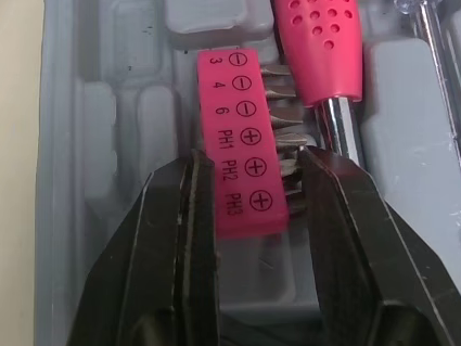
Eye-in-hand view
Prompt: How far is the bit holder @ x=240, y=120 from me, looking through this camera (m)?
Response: 0.104 m.

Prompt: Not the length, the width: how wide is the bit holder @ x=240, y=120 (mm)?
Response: 17 mm.

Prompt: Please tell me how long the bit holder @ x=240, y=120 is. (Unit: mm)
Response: 48 mm.

